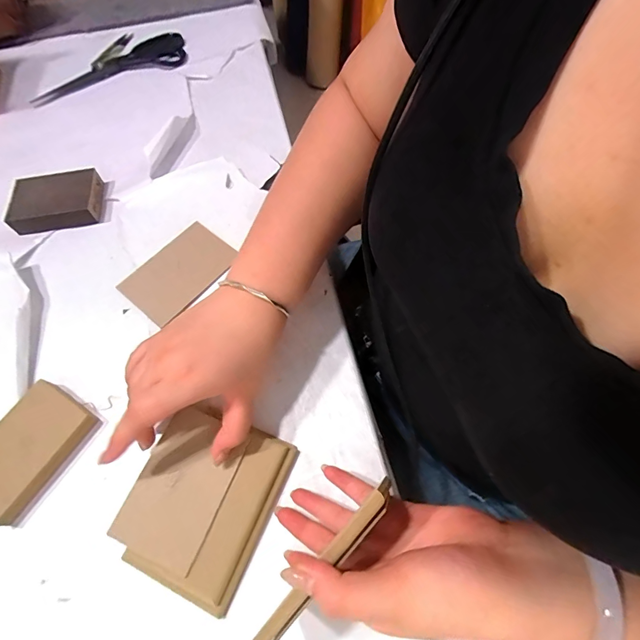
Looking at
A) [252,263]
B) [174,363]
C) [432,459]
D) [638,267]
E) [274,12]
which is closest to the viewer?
[638,267]

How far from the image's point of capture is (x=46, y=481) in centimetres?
34.3

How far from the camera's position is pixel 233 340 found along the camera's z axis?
0.30 m

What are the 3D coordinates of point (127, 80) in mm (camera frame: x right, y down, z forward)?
(-298, -370, 596)

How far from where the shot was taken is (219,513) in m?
0.31

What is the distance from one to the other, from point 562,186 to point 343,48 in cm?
189.5

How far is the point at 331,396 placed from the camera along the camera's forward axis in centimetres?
36.6

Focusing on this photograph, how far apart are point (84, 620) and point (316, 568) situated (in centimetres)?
22.3

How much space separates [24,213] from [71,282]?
94 mm

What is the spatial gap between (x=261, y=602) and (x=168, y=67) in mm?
705

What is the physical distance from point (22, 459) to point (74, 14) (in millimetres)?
715

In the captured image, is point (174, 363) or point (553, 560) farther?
point (174, 363)

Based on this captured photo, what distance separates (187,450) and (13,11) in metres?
0.74

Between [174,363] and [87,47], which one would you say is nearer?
[174,363]

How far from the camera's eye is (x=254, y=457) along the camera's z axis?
33.0 cm

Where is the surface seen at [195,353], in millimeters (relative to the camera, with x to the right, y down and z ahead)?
(-93, 25, 286)

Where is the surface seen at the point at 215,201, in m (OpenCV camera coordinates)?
(-0.129, -0.146, 0.474)

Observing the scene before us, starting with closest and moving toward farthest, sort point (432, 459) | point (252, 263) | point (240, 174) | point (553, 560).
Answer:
point (553, 560)
point (252, 263)
point (432, 459)
point (240, 174)

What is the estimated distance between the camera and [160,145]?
0.49 metres

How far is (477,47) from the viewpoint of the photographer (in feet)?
0.63

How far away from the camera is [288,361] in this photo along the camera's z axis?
15.03 inches

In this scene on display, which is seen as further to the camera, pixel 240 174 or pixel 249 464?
pixel 240 174

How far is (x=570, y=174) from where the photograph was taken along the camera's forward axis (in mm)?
170
